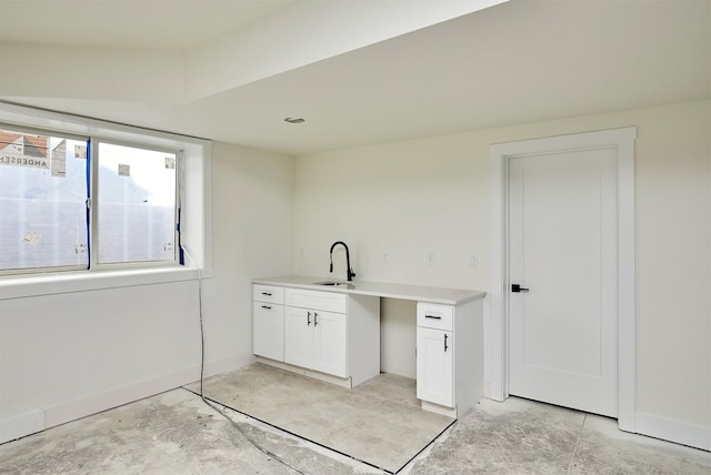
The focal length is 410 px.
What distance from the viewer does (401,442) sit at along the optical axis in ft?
8.66

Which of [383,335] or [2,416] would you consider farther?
[383,335]

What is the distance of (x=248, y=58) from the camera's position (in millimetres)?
2328

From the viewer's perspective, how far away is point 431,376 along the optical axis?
9.93 feet

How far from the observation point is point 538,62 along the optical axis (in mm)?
2025

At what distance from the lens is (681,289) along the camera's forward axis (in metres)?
2.63

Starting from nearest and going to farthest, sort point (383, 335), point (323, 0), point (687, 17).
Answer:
1. point (687, 17)
2. point (323, 0)
3. point (383, 335)

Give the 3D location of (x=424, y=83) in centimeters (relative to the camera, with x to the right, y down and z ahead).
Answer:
(39, -86, 232)

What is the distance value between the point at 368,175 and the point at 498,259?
4.94 feet

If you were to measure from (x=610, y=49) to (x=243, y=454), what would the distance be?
290cm

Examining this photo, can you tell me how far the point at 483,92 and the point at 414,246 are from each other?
1.62 meters

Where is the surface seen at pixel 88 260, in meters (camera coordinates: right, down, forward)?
(-2.12, 0.18, 3.29)

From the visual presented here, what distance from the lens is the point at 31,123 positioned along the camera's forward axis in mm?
2939

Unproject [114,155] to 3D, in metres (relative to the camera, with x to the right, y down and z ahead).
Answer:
(-2.00, -0.68, 3.45)

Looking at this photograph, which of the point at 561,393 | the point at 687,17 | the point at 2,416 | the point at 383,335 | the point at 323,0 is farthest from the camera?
the point at 383,335

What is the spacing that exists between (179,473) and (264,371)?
165cm

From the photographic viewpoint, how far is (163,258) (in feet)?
12.5

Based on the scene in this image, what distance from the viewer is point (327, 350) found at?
3.61 m

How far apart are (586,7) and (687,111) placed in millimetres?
1645

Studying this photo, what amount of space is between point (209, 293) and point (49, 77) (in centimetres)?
205

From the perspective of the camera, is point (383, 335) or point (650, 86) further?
point (383, 335)

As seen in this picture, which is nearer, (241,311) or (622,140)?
(622,140)

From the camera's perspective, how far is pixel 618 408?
285cm
